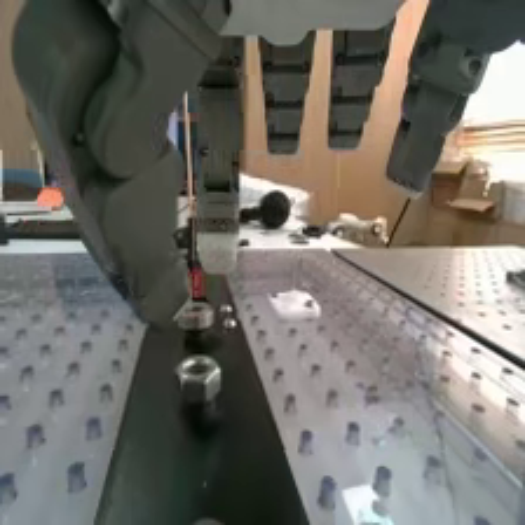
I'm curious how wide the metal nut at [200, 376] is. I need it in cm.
1.7 cm

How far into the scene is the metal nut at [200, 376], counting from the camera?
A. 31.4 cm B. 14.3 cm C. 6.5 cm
B

